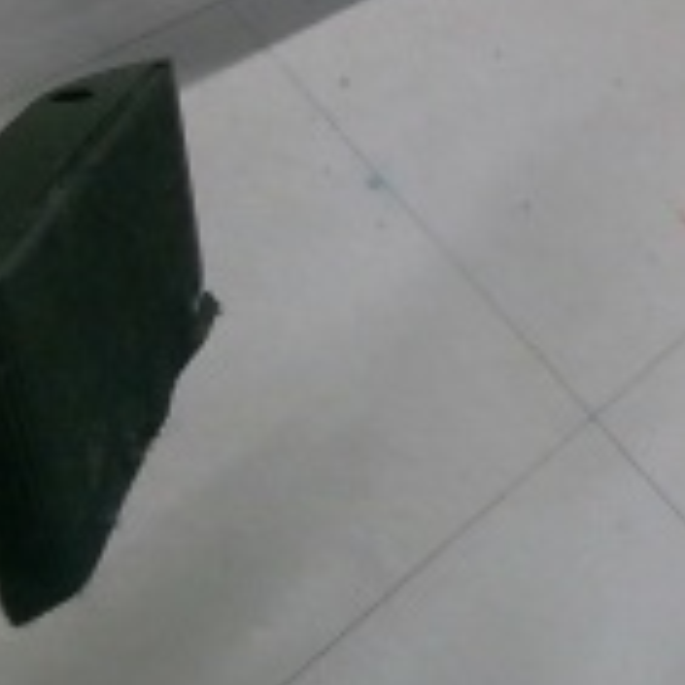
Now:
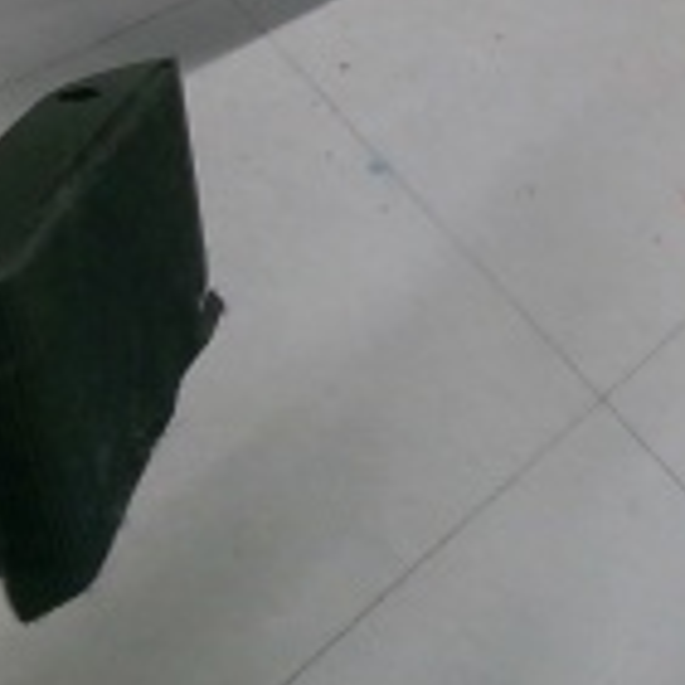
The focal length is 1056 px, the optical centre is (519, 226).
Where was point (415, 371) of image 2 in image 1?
[408, 386]
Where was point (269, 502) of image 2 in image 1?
[260, 515]
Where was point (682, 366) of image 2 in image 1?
[674, 385]
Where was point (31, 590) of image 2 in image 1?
[22, 594]
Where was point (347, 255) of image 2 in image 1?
[343, 269]
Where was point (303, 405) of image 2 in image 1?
[296, 418]
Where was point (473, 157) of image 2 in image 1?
[470, 174]
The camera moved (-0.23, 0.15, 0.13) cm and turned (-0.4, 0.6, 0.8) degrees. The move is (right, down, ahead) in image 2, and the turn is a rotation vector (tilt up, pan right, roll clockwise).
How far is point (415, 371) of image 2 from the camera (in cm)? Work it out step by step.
Match in image 1: (408, 386)
Lens distortion: small
Corrected for the turn = (408, 386) rotated by (0.4, -0.6, -0.8) degrees = (399, 380)
Shift in x = 399 − 415 = -16 px
Pixels from centre = 399 − 519 = -120 px
Depth = (focal length × move right − pixels from centre × move ahead) / shift = (1056 × (-0.23) − (-120) × 0.13) / (-16) = (-242.88 − (-15.6)) / (-16) = -227.28 / (-16) = 14.2 cm
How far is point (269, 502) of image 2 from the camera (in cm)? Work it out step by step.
Match in image 1: (260, 515)
Lens distortion: small
Corrected for the turn = (260, 515) rotated by (0.4, -0.6, -0.8) degrees = (253, 511)
Shift in x = 253 − 269 = -16 px
Pixels from centre = 253 − 519 = -266 px
Depth = (focal length × move right − pixels from centre × move ahead) / shift = (1056 × (-0.23) − (-266) × 0.13) / (-16) = (-242.88 − (-34.58)) / (-16) = -208.3 / (-16) = 13.0 cm
